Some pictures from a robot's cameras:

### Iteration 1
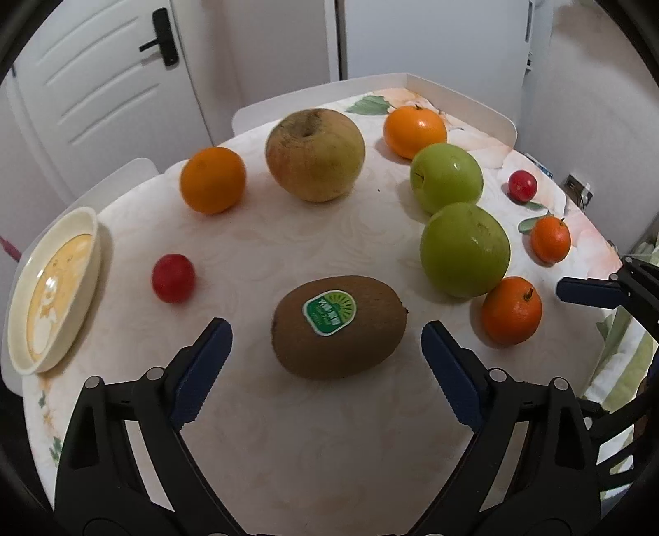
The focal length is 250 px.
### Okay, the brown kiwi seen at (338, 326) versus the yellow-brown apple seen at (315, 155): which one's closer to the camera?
The brown kiwi.


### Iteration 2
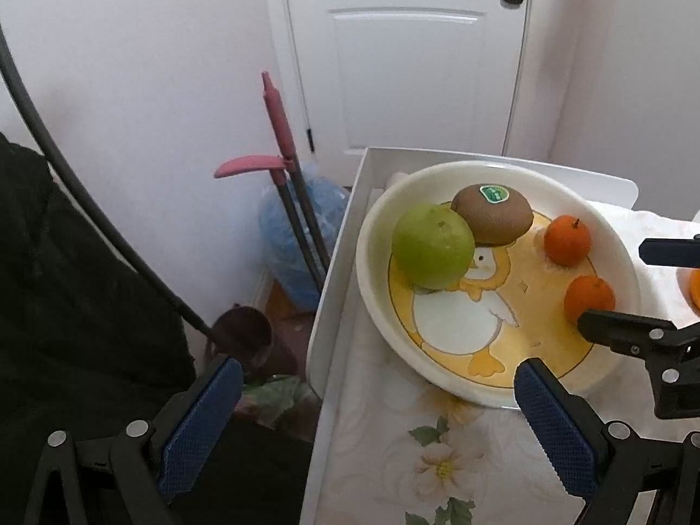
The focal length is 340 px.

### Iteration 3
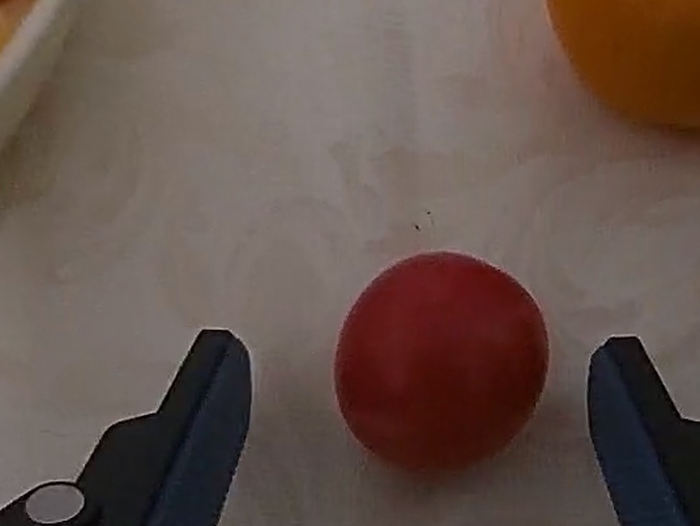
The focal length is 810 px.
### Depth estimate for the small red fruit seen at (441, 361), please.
Approx. 107 mm.

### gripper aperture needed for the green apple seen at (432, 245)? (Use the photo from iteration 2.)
Approx. 51 mm.

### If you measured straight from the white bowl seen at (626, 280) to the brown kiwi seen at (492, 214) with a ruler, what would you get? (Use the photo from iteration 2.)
Approx. 112 mm.

